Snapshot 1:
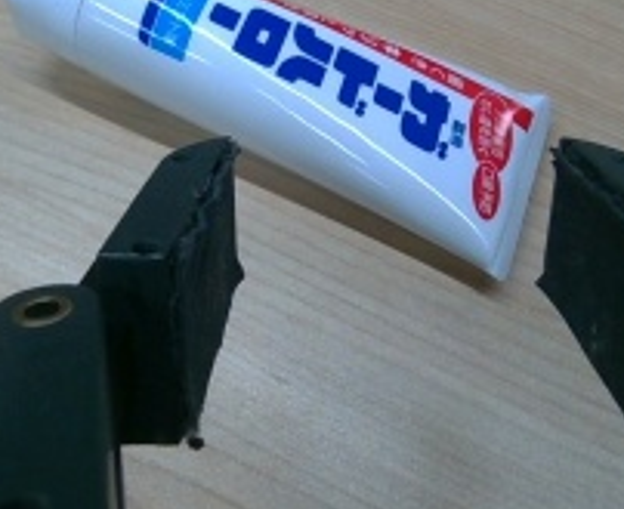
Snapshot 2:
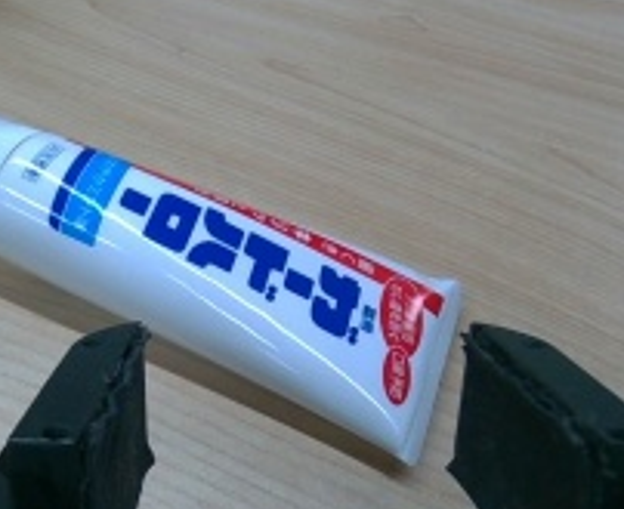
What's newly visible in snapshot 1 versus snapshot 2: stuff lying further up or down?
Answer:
down
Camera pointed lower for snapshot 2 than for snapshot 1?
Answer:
no
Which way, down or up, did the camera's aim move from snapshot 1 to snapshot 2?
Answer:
up
